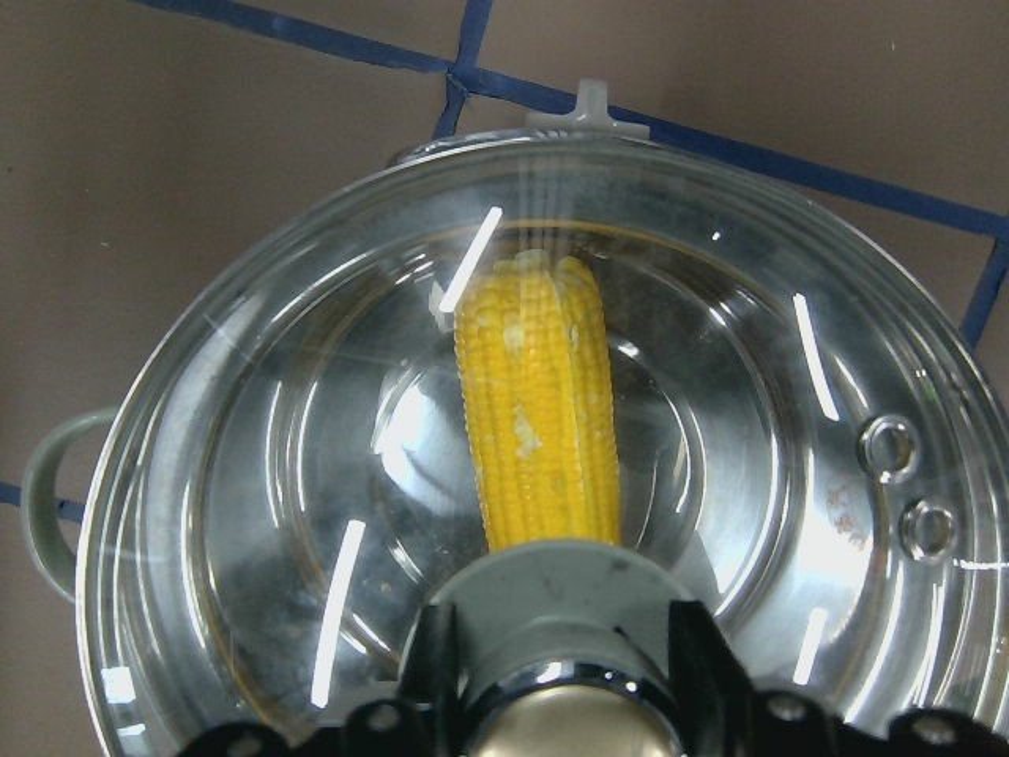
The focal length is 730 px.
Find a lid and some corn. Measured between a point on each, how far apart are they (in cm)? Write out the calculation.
Lid: at (757, 396), depth ≈ 25.7 cm
Corn: at (536, 410), depth ≈ 23.6 cm
Offset in the image plane ≈ 7.8 cm
Depth offset = 25.7 - 23.6 = 2.1 cm
Straight-line distance = √(offset in the image plane² + depth offset²) = √(7.8² + 2.1²) = 8.1 cm
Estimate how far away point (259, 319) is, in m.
0.193
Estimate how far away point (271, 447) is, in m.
0.240
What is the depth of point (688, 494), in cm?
29.3
